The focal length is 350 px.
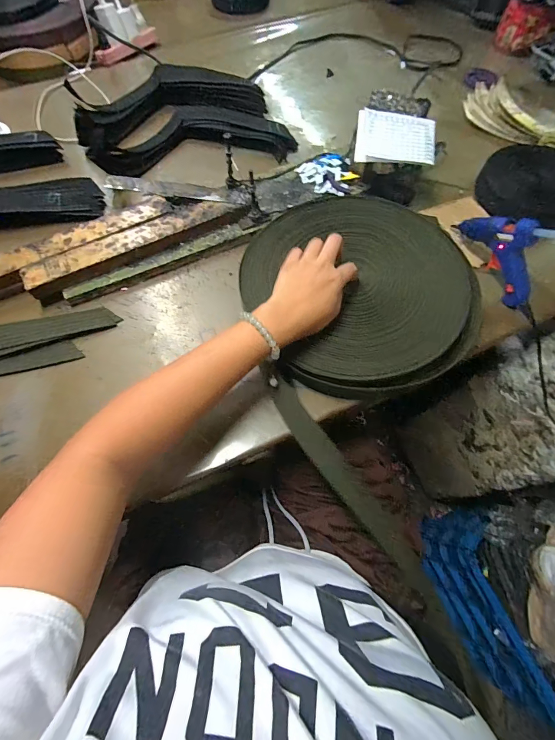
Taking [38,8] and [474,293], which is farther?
[38,8]

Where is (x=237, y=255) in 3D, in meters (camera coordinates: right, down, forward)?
(-0.059, -0.168, 0.486)

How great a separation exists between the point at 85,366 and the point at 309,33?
93.9cm

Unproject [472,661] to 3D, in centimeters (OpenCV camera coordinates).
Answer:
(43.3, 64.1, 82.5)

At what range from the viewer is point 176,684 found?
19.1 centimetres

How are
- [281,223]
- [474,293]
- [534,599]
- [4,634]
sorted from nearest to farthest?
[4,634], [474,293], [281,223], [534,599]

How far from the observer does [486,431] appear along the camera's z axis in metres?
0.670

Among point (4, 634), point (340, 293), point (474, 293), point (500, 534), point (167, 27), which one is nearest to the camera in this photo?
point (4, 634)

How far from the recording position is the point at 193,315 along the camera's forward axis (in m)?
0.457

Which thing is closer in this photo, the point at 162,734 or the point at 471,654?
the point at 162,734

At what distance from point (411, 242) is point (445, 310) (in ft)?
0.354

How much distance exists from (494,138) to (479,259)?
0.943 feet

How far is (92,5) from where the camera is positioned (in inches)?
24.98

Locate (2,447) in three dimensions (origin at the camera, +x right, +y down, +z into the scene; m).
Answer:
(-0.319, 0.087, 0.399)

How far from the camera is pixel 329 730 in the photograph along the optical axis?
7.67 inches

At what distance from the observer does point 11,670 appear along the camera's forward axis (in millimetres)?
165

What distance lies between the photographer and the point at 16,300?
444 millimetres

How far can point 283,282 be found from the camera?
376 mm

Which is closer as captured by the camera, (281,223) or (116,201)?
(281,223)

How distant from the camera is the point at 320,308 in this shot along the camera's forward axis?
0.363 meters

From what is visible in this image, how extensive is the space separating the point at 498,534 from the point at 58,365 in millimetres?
813

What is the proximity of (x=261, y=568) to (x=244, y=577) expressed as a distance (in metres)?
0.020

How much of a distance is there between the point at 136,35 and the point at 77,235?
2.013ft
